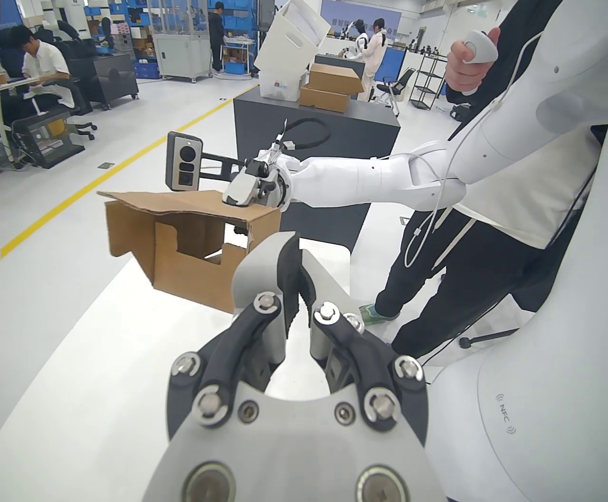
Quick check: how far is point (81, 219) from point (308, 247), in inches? 74 inches
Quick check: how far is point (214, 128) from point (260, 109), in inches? 100 inches
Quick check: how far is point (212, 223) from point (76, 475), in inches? 19 inches
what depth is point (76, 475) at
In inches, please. 12 inches
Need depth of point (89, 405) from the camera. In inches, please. 15 inches
